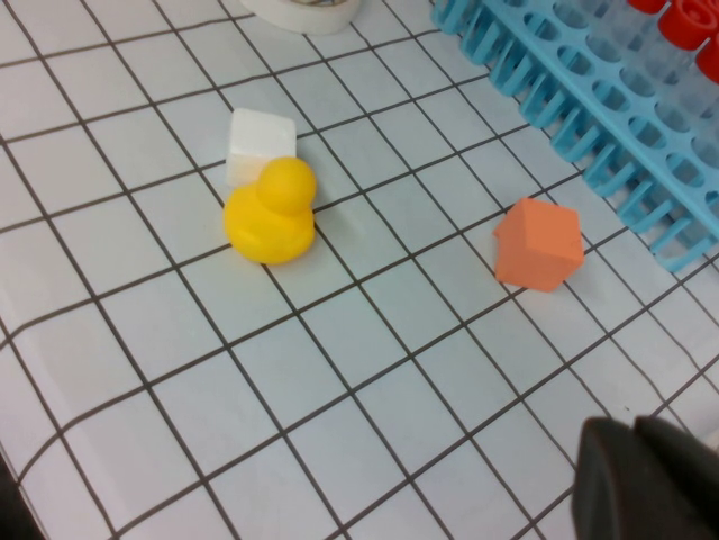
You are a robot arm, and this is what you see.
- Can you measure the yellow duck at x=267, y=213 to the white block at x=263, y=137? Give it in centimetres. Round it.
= 5
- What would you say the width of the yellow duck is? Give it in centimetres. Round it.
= 4
